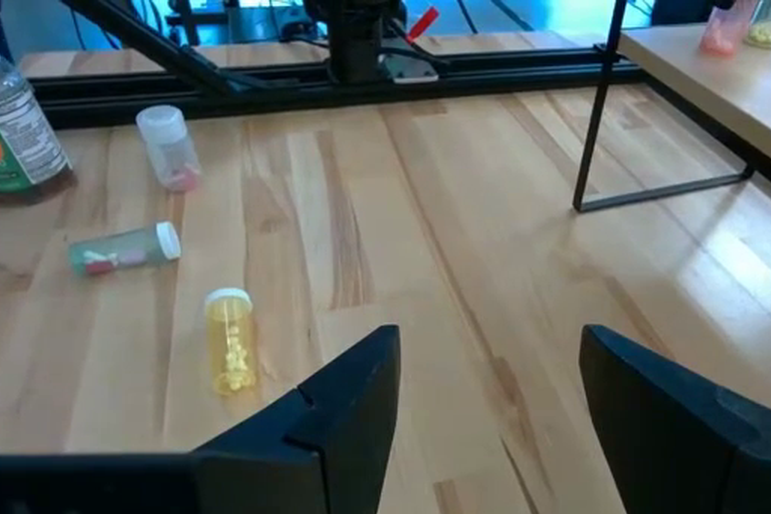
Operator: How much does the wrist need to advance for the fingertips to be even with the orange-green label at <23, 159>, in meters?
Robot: 0.262 meters.
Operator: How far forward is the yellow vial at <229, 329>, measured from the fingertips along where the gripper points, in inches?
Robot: 6.7 inches.
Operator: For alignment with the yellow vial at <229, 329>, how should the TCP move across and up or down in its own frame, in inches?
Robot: Left by 5.9 inches, down by 3.4 inches.
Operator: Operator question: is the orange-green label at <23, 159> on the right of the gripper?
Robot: No.
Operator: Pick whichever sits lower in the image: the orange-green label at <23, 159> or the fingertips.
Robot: The fingertips.
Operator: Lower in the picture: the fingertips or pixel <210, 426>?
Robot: Pixel <210, 426>.
